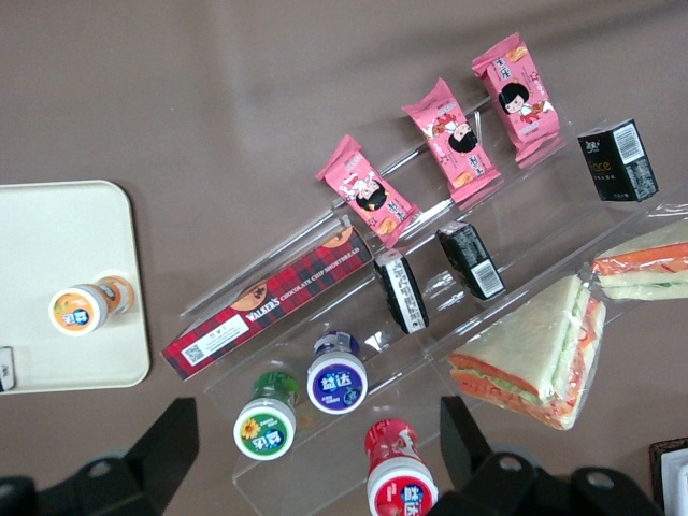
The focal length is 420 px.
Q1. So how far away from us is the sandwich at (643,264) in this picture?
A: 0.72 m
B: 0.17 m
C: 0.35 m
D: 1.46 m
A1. C

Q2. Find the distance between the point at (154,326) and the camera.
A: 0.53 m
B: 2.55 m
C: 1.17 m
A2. A

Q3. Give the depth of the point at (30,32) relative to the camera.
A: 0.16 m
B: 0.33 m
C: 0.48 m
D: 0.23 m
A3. C

